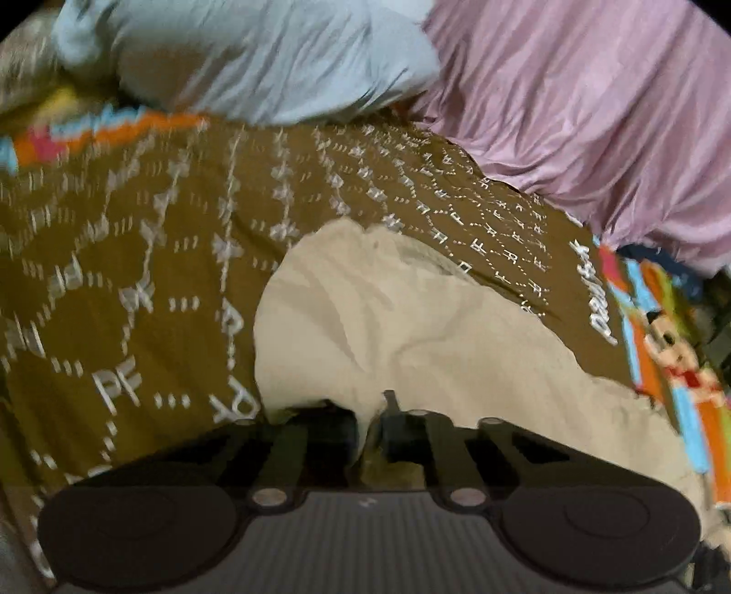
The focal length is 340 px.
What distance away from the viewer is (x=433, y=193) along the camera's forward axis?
55.2 cm

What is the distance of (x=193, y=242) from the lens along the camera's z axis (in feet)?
0.811

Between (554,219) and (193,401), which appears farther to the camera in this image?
(554,219)

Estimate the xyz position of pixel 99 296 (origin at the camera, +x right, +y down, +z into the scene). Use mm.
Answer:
(-179, -13, 174)

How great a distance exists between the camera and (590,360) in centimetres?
40.8

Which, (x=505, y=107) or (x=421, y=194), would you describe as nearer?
(x=421, y=194)

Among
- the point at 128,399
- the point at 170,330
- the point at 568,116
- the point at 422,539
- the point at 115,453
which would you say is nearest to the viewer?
the point at 422,539

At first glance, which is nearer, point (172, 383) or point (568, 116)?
point (172, 383)

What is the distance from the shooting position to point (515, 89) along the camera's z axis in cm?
85.9

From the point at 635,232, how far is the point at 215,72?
1.439 m

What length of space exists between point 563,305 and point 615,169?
892 mm

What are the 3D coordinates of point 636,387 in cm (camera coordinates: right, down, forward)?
(43.1, 11.3, 41.2)

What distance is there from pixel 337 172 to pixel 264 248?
9.79 inches

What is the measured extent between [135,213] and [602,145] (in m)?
1.315

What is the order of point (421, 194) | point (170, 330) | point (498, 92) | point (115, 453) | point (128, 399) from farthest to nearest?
1. point (498, 92)
2. point (421, 194)
3. point (170, 330)
4. point (128, 399)
5. point (115, 453)

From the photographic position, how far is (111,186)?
0.256 metres

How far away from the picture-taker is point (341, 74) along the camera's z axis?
56.3cm

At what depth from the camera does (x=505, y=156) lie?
0.847m

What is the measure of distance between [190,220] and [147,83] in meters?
0.381

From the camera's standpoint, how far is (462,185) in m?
0.658

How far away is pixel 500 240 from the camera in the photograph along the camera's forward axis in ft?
1.760

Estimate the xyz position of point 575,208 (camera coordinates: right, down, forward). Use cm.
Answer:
(77.4, -40.5, 105.3)

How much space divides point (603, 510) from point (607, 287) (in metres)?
0.810
